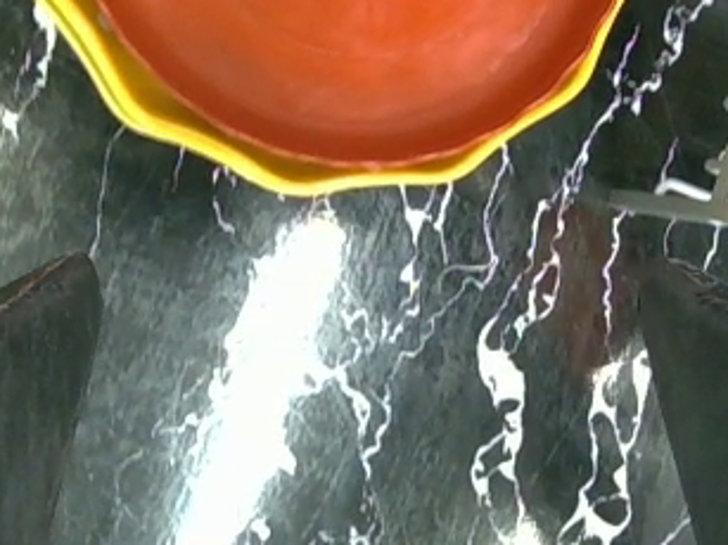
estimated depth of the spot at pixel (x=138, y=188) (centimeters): 32
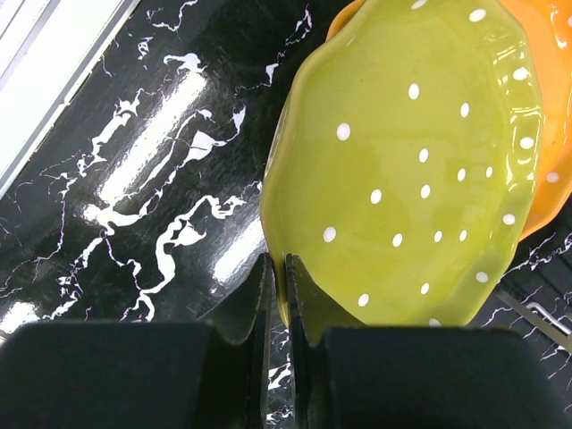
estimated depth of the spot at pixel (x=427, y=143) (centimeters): 20
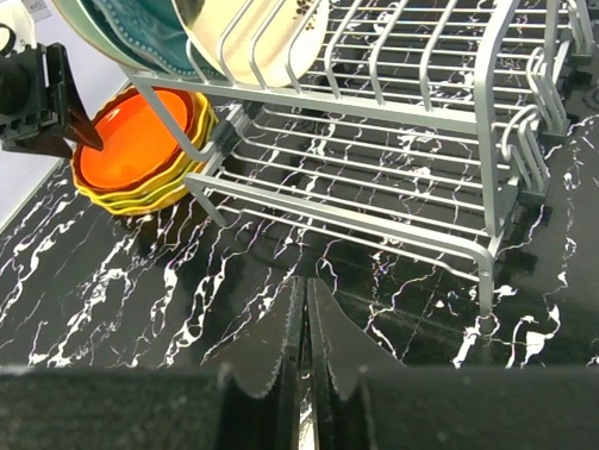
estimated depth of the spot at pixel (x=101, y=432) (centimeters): 3
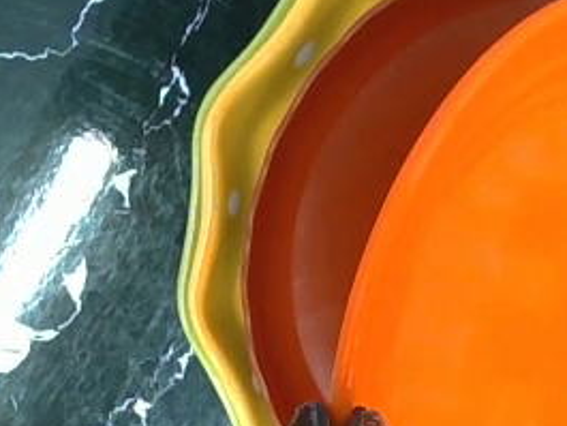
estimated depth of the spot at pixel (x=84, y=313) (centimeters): 27
